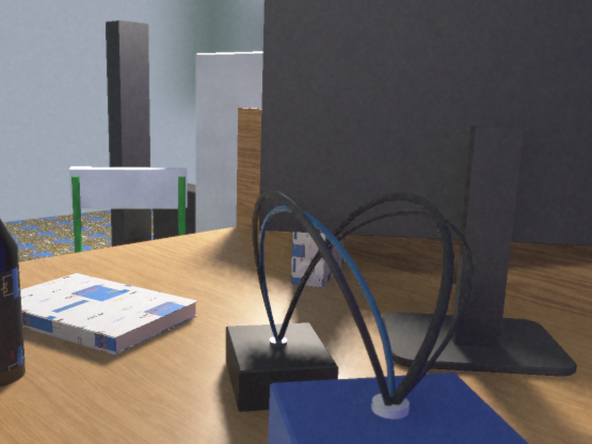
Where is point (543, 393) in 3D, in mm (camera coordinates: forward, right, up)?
(696, 271, -188)

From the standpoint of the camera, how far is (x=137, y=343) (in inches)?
30.94

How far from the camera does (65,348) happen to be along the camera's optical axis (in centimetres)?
76.4

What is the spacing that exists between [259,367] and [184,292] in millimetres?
389

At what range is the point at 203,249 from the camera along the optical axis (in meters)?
1.26

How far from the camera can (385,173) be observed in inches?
30.87

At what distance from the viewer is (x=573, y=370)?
74.3cm

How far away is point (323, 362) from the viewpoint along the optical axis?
2.121ft

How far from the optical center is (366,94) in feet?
2.52

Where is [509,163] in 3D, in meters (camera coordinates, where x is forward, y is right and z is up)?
(0.748, 0.249, 0.068)

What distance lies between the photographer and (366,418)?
1.132 feet
